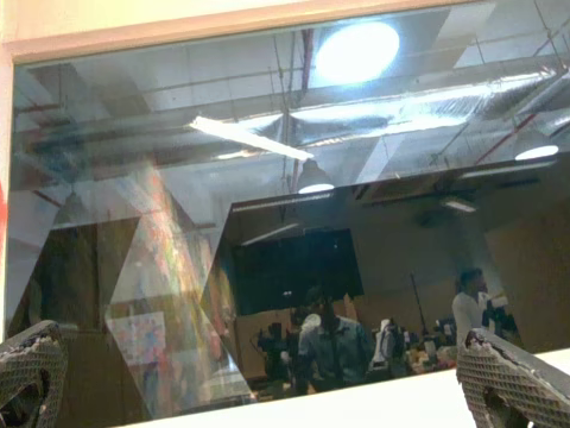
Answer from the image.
distance from camera to the surface at (498, 202) ... 0.876 meters
the surface at (348, 82) vs the surface at (501, 364) nearer ... the surface at (501, 364)
3D distance between the surface at (432, 82) and the surface at (134, 27) ... 0.782 meters
spatial distance the surface at (102, 408) to the surface at (348, 82) ... 0.918 meters
the surface at (501, 364) / the surface at (498, 202) distance ... 0.918 meters
the surface at (102, 408) range from camera ... 0.751 meters
range to the surface at (134, 27) ... 0.995 meters
